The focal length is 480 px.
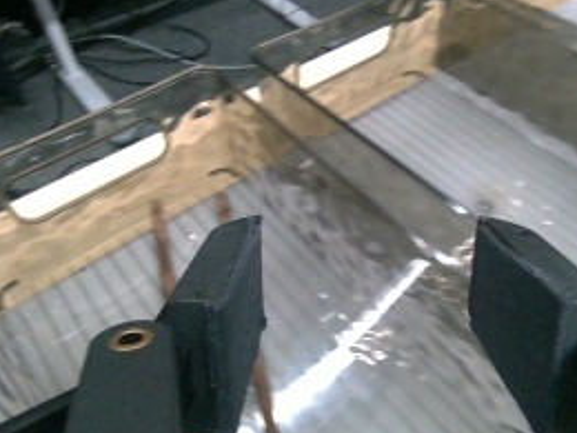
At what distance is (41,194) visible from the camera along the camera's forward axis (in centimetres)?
25.0

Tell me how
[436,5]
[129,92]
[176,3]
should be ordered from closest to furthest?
[436,5]
[129,92]
[176,3]

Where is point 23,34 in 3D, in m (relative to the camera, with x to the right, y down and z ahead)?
(-0.910, -0.628, 1.738)

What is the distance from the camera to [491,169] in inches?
12.06

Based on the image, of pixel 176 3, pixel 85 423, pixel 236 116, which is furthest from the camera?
pixel 176 3

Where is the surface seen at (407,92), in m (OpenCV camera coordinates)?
(0.090, -0.094, 0.361)

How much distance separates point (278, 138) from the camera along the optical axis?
0.774ft

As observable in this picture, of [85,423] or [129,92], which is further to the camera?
[129,92]

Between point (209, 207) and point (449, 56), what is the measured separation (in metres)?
0.213

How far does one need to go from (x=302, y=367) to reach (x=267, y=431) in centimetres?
3.3

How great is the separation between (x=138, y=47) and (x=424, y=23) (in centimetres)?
150.1

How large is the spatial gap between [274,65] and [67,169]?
0.126m

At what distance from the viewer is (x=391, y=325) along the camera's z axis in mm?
240

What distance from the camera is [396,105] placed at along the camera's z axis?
1.154 feet

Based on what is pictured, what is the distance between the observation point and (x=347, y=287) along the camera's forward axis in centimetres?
25.6

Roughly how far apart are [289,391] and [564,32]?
0.841ft

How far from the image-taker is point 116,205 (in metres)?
0.280

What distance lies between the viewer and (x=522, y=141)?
1.054ft

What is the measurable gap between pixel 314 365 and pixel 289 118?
0.129 m

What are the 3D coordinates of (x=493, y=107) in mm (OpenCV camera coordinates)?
(149, -79, 339)

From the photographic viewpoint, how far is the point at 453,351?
0.205 meters

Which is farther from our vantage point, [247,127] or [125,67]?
[125,67]

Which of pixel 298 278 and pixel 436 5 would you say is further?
pixel 436 5
